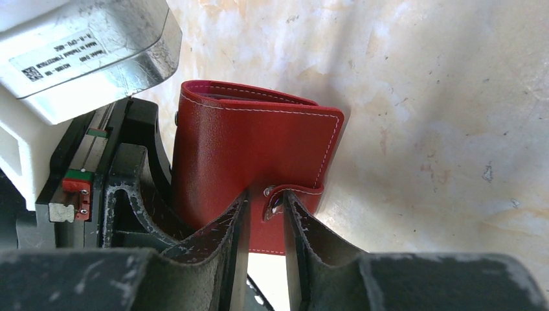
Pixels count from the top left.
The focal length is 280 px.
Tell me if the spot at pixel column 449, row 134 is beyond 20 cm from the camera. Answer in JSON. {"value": false}
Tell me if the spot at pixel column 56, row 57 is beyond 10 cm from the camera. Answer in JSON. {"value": false}
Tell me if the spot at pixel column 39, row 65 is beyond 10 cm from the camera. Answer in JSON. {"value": false}
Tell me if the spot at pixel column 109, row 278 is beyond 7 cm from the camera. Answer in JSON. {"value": false}
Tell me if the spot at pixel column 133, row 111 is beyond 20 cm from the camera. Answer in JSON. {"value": false}
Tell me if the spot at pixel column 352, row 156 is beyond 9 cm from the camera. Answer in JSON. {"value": true}
